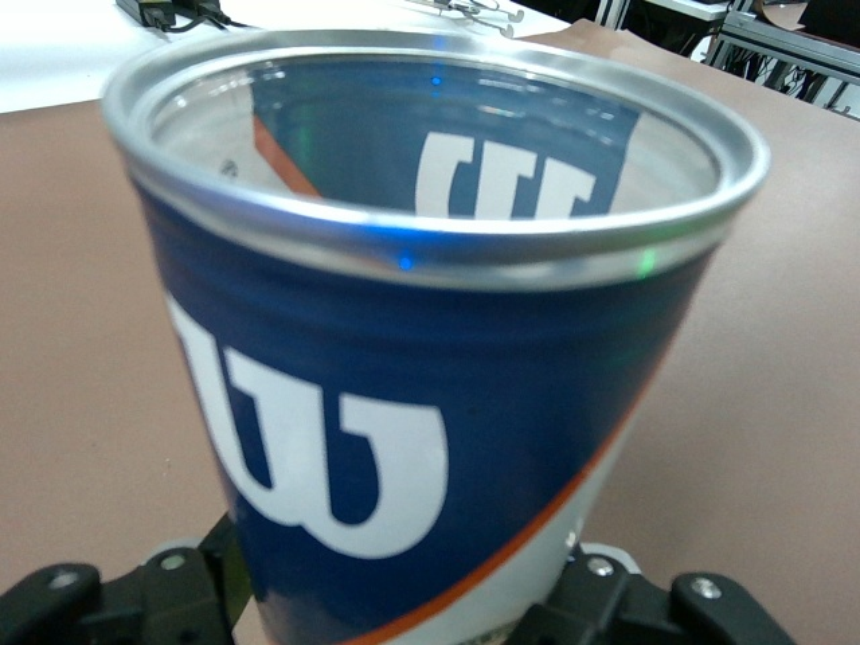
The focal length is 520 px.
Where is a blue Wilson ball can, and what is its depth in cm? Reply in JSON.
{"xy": [403, 363], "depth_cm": 7.3}
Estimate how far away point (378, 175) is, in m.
0.143
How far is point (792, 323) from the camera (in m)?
0.391
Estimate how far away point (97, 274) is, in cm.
32.9
